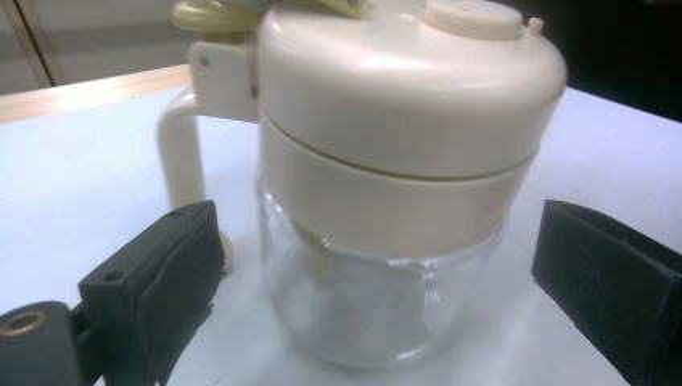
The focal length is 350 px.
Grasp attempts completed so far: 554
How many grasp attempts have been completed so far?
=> 554 grasp attempts have been completed so far.
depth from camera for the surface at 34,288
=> approximately 14.3 cm
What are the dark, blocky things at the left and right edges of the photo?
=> The gripper's fingers.
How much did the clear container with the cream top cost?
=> Can't tell from the photo.
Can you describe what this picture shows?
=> A clear container with a cream top and handle stands on a pale surface between two dark gripper fingers.
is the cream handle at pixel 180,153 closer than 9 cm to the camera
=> no
